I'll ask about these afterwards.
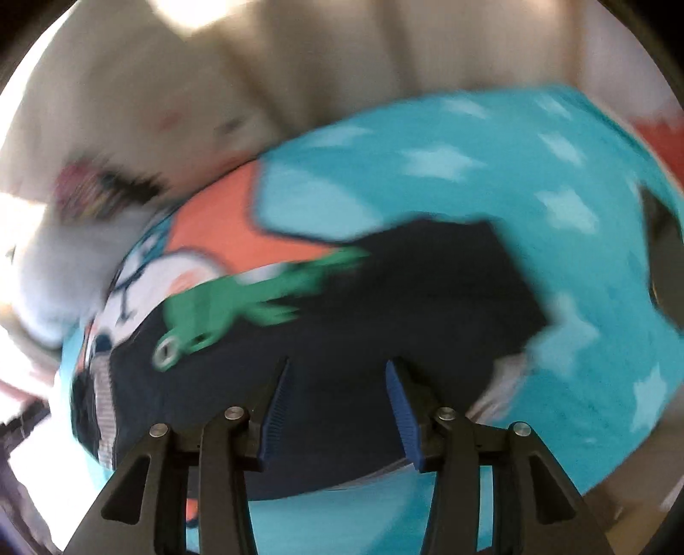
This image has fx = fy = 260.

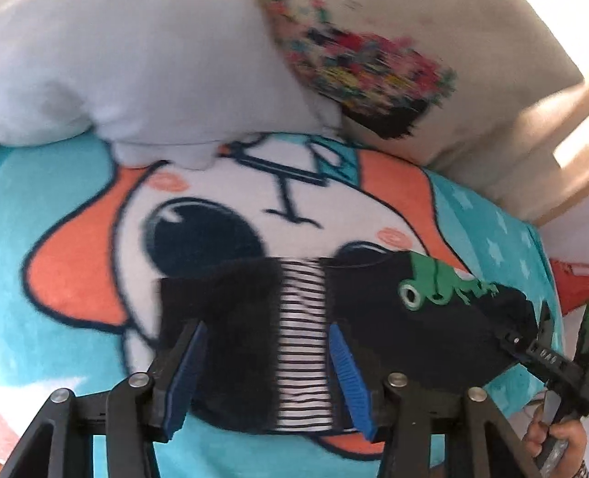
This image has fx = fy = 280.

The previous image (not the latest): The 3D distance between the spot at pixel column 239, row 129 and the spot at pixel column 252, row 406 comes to 25.8 centimeters.
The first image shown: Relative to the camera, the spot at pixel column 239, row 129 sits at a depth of 21.4 centimeters.
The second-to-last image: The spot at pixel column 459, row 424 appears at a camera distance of 6.8 centimeters.
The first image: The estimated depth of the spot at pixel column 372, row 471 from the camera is 11.3 centimeters.
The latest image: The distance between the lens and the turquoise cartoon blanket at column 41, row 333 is 13.6 centimeters.
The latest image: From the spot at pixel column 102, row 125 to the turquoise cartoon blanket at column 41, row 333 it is 18.9 centimeters.
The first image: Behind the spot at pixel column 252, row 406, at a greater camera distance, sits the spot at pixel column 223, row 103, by 9.7 centimeters.
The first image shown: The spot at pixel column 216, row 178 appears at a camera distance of 25.1 centimeters.
